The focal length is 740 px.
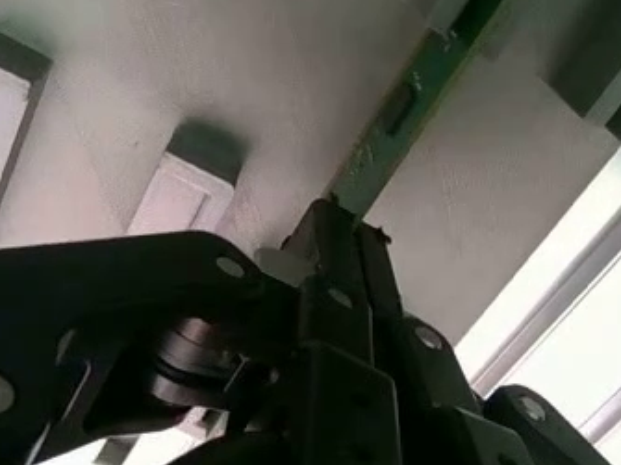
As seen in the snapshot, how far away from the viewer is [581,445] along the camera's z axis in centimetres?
11.7

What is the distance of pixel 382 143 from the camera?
0.160 meters

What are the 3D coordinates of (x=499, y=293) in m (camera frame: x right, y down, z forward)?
(0.050, 0.016, 0.195)

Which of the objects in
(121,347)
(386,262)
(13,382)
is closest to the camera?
(13,382)

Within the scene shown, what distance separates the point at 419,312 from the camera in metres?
0.190

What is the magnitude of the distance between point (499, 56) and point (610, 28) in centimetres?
2.2

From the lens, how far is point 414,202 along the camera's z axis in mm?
176

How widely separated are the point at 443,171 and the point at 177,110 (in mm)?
62

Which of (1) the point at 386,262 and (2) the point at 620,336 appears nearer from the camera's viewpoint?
(1) the point at 386,262

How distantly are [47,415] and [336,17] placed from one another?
11.0cm

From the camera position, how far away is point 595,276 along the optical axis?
0.193 m

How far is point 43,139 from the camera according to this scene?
168mm

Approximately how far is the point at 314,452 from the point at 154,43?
107 millimetres

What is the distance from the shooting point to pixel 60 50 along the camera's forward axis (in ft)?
0.522

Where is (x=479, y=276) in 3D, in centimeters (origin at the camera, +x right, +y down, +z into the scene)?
(4.2, 1.1, 18.5)

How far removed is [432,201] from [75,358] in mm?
104

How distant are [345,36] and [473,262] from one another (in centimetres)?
6.4

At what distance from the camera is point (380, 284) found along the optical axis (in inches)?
5.51

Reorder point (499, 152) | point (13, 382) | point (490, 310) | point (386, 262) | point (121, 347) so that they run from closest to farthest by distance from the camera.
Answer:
1. point (13, 382)
2. point (121, 347)
3. point (386, 262)
4. point (499, 152)
5. point (490, 310)

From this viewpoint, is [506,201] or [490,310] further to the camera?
[490,310]

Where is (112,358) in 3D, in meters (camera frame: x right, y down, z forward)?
(-0.028, 0.018, 0.101)

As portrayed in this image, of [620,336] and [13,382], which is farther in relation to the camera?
[620,336]

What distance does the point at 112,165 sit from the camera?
171 millimetres
